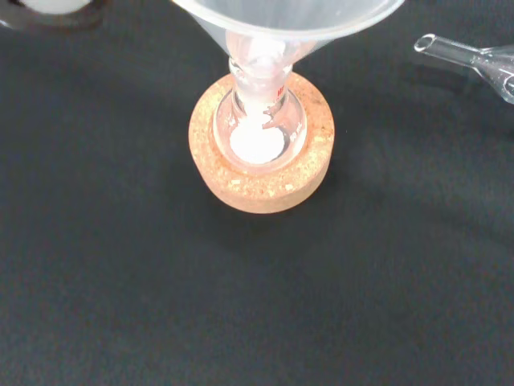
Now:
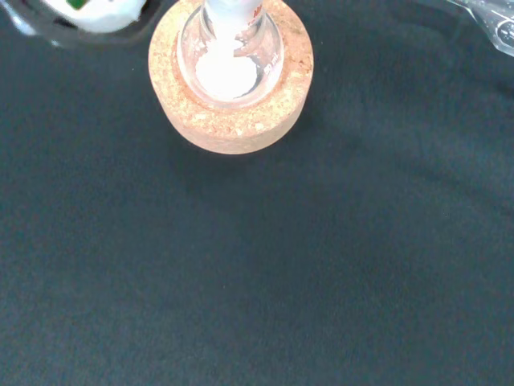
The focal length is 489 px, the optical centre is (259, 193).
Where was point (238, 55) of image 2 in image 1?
[266, 127]
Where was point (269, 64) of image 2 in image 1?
[294, 132]
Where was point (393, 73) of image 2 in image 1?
[409, 130]
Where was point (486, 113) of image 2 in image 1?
[502, 161]
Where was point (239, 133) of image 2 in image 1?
[271, 194]
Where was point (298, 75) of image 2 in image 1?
[321, 140]
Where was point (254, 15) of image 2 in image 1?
[278, 94]
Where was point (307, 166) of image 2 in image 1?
[336, 220]
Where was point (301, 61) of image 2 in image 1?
[323, 127]
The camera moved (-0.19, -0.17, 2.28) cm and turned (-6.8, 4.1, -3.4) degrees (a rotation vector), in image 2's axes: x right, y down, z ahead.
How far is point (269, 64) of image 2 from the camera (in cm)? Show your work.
Match in image 1: (294, 132)
Lens distortion: small
With the camera's turn undone = (294, 132) rotated by (6.8, -4.1, 3.4) degrees = (265, 73)
Parallax in y = 73 - 64 = 9 px, too small to triangulate
Depth ~ 23.0 cm
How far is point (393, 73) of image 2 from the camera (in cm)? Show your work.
Match in image 1: (409, 130)
Lens distortion: small
With the camera's turn undone = (409, 130) rotated by (6.8, -4.1, 3.4) degrees = (379, 80)
Parallax in x = 379 - 393 = -14 px
Pixels from centre = 379 - 259 = 120 px
Depth = (focal length * move right - pixels from centre * move ahead) / parallax = (489 * (-0.19) - 120 * 2.28) / (-14) = (-92.91 - 273.6) / (-14) = -366.51 / (-14) = 26.2 cm
